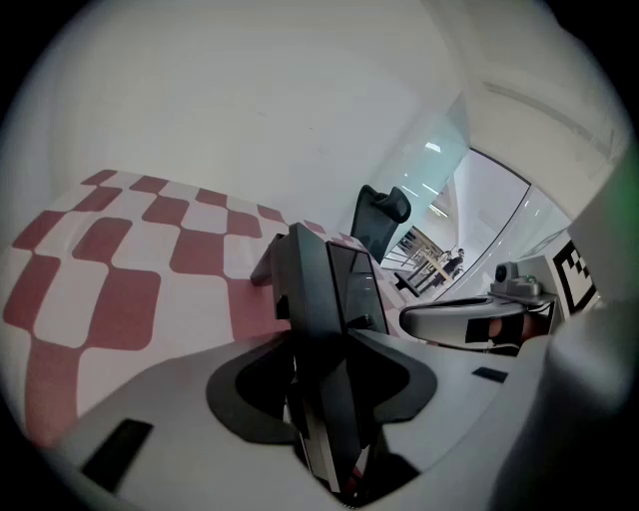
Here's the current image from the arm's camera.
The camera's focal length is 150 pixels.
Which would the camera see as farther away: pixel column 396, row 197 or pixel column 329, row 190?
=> pixel column 329, row 190
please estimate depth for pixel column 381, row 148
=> 930 mm
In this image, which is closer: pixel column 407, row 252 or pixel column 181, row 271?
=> pixel column 181, row 271
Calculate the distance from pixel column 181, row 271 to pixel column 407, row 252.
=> 3942 mm
